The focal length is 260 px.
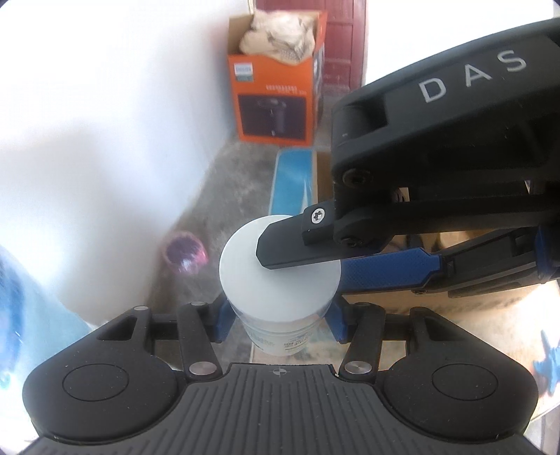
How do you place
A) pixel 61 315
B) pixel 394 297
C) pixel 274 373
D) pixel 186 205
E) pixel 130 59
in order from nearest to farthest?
pixel 274 373 < pixel 394 297 < pixel 61 315 < pixel 130 59 < pixel 186 205

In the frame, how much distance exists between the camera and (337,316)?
10.7cm

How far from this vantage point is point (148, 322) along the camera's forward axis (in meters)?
0.082

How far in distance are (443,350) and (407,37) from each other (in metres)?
2.150

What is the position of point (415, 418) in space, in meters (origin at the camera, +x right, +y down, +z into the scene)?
(0.029, 0.040, 0.041)

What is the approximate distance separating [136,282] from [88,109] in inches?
23.53

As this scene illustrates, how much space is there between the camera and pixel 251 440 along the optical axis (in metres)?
0.039

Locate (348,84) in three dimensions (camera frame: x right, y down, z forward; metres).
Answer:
(0.529, -1.152, 1.797)

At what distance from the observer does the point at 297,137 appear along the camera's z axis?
4.539 ft

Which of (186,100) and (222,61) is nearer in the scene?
(186,100)

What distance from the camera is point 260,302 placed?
0.101m

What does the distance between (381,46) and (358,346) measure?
2120 millimetres

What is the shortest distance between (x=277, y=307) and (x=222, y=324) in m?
0.027

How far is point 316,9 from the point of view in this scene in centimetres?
136.7

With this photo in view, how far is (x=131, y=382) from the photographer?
0.050m

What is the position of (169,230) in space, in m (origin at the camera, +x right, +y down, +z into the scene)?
(-0.460, -0.007, 1.021)

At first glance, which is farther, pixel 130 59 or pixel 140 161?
pixel 140 161

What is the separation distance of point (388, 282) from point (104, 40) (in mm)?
839

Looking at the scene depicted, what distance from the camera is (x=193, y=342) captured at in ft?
0.243

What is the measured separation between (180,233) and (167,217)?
105mm

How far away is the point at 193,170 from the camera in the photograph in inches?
45.43

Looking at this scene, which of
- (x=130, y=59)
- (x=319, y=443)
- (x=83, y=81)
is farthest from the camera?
(x=130, y=59)

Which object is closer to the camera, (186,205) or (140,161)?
(140,161)
